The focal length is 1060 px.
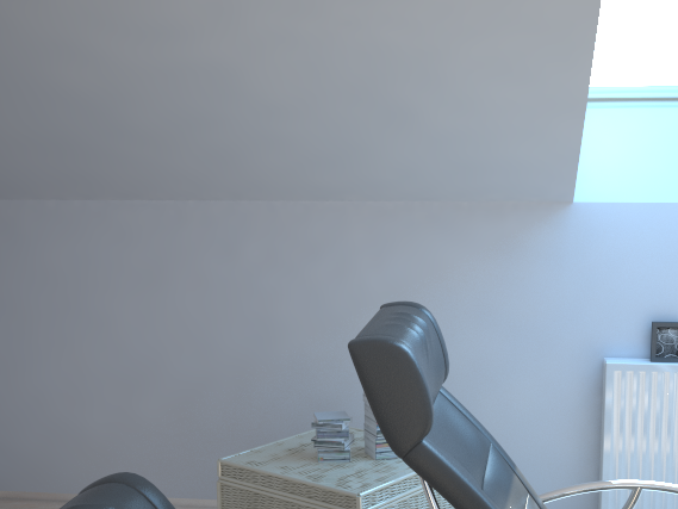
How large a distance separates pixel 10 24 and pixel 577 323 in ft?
8.80

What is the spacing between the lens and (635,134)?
4835 millimetres

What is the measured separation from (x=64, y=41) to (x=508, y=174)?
1.88 meters

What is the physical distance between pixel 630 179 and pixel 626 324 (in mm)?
654

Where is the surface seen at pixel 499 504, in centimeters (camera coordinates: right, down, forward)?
(47, 73, 301)

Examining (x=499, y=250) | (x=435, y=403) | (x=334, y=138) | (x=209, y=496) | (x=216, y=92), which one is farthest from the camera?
(x=209, y=496)

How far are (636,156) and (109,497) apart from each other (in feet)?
10.5

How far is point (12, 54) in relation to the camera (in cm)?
395

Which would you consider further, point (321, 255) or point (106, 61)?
point (321, 255)

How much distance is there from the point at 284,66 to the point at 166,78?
468mm

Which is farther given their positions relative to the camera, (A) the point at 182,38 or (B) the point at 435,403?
(A) the point at 182,38

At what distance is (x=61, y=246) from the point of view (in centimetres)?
515

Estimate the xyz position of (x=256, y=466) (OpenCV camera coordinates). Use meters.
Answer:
(-0.32, 0.83, 4.12)

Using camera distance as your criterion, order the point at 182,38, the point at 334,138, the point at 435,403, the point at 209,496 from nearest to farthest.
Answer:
the point at 435,403
the point at 182,38
the point at 334,138
the point at 209,496

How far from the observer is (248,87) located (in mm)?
4040

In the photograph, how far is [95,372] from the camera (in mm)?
5186

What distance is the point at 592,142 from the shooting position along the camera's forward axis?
485cm

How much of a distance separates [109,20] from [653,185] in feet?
8.06

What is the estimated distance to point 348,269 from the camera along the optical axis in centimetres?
493

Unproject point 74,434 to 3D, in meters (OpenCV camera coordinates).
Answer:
(-1.31, 0.89, 5.24)

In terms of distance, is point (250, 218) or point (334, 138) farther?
point (250, 218)

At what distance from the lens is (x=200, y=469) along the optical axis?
5.15m

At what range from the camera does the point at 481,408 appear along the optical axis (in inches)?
192
